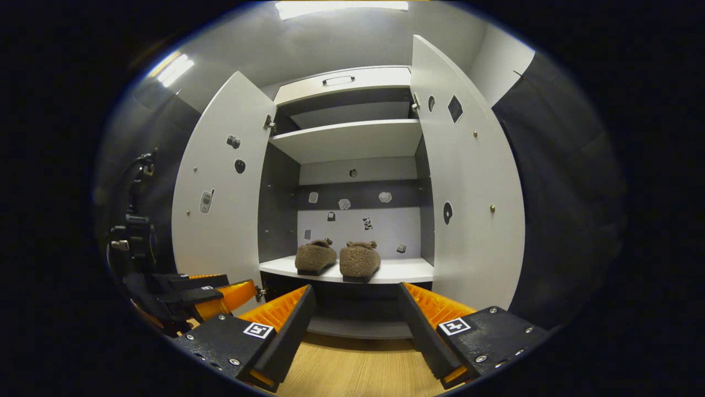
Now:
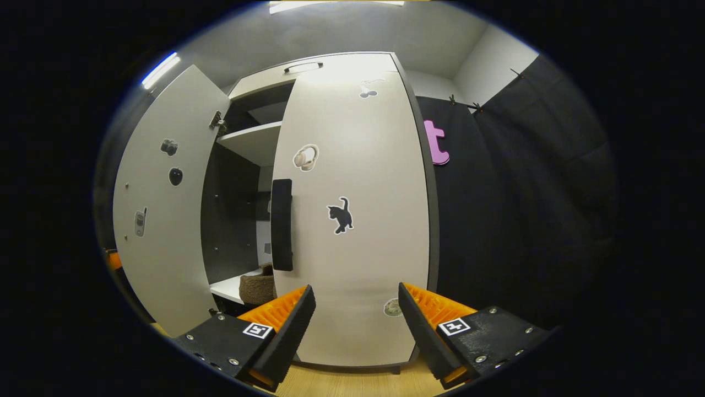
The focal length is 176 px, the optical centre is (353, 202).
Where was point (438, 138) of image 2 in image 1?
hidden
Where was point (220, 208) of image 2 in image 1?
[271, 196]
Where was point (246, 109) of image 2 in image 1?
[288, 114]
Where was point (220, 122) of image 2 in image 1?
[271, 124]
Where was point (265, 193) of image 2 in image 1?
[305, 186]
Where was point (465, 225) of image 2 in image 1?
hidden
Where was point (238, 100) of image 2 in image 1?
[282, 106]
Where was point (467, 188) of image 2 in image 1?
hidden
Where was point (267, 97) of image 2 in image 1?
[306, 105]
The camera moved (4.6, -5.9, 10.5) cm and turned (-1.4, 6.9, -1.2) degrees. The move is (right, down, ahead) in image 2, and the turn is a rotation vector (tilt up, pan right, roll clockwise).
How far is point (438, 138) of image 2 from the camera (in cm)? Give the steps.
In image 1: hidden, so can't triangulate
Depth ≈ 74.3 cm
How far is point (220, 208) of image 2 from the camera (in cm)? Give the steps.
In image 1: (271, 196)
Lens distortion: too large to triangulate
Depth ≈ 40.1 cm
